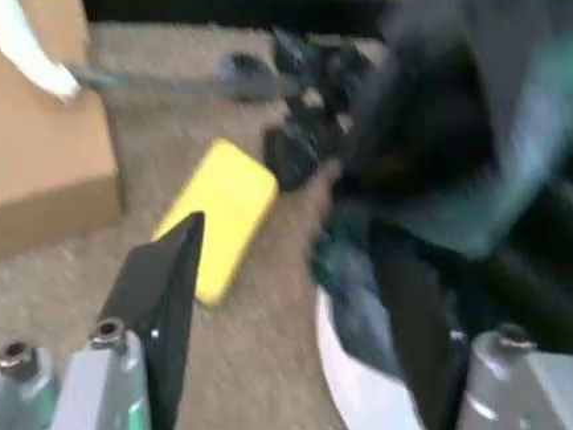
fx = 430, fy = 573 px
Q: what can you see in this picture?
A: a yellow block, a brown box, some dark blurry items, something white and rounded, gripper fingers
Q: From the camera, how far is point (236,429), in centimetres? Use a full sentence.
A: The range from the camera to point (236,429) is 32.4 centimetres.
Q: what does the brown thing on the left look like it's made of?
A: it looks like it's made of cardboard.
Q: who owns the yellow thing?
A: can't tell from the photo
